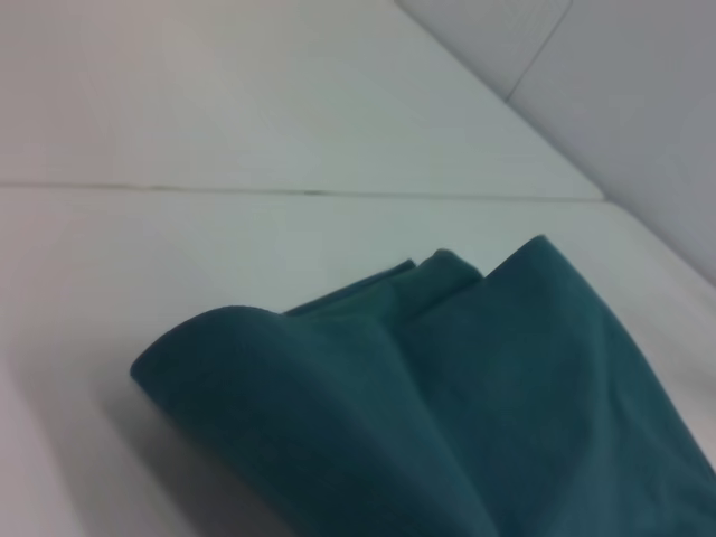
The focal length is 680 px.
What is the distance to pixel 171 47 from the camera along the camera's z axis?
49.4 cm

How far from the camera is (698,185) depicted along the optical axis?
72.8 centimetres

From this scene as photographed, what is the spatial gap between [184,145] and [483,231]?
0.795 feet

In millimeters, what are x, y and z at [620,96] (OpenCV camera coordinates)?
(304, -199, 774)

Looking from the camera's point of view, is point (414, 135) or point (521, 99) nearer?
point (414, 135)

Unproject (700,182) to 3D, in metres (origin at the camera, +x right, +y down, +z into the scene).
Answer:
(0.370, -0.095, 0.727)

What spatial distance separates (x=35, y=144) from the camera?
1.098ft

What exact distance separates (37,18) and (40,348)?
0.273 meters

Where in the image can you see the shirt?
(448, 415)

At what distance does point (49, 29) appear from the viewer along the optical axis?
42.7 cm

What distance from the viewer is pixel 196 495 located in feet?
0.765

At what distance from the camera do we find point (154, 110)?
1.365 feet

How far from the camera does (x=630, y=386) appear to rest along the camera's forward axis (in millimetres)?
396

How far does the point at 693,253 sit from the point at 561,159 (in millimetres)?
176

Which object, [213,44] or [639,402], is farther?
[213,44]

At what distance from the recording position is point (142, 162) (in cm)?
36.8

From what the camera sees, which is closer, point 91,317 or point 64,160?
point 91,317

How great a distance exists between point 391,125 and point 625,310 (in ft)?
0.820
